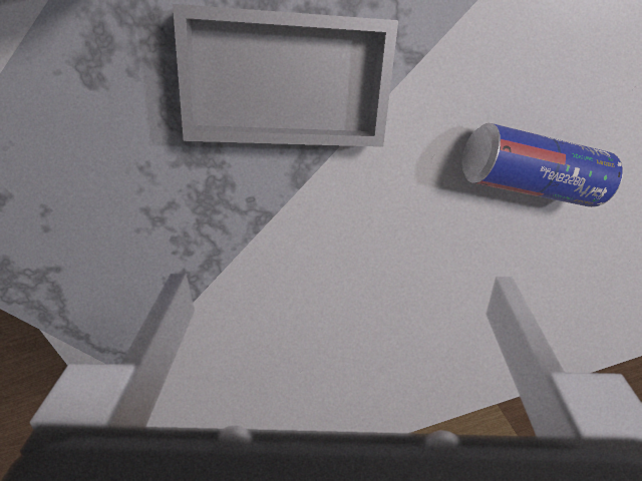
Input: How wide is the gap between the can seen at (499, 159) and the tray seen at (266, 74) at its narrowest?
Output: approx. 86 mm
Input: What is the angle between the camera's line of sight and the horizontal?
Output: approx. 64°
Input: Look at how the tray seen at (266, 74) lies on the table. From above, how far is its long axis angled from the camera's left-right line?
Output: approx. 3°
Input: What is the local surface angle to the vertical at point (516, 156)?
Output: approx. 75°
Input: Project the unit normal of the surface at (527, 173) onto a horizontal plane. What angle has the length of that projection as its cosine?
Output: approx. 79°
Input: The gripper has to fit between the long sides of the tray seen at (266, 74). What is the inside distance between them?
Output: approx. 78 mm
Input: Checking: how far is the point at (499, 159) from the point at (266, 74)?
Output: approx. 203 mm
